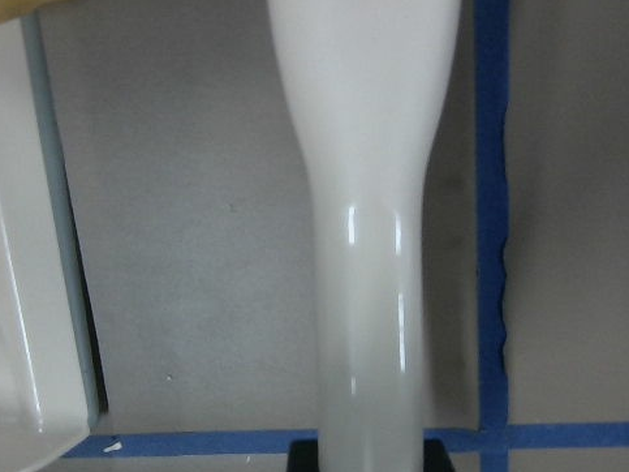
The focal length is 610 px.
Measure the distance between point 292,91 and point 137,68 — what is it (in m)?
0.091

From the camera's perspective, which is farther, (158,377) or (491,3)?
(158,377)

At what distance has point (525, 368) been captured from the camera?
0.663ft

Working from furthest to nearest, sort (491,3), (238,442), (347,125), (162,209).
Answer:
(238,442) → (162,209) → (491,3) → (347,125)

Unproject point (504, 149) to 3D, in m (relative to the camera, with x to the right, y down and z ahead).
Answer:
(0.058, -0.026, 0.185)

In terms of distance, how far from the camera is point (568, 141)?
7.17 inches

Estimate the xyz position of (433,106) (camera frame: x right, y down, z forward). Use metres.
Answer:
(0.023, -0.025, 0.117)

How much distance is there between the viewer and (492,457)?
212 millimetres

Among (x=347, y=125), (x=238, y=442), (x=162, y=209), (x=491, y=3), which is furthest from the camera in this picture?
(x=238, y=442)

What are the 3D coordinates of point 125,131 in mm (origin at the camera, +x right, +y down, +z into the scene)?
(-61, -34, 197)

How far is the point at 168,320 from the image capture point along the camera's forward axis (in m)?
0.213

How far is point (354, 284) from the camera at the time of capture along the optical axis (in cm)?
11.9

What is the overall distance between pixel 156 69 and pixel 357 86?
100mm

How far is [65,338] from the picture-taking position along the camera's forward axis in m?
0.215

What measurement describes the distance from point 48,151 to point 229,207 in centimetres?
6.3

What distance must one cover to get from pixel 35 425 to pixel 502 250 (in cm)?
17.8

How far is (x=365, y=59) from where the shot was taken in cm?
11.1

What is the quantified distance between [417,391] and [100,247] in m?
0.130

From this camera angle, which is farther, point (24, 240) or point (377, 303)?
point (24, 240)

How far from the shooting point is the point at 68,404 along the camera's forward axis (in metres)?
0.220

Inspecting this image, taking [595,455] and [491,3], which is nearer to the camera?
[491,3]

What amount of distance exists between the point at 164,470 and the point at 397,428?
5.51 inches

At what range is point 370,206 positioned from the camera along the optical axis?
11.7cm
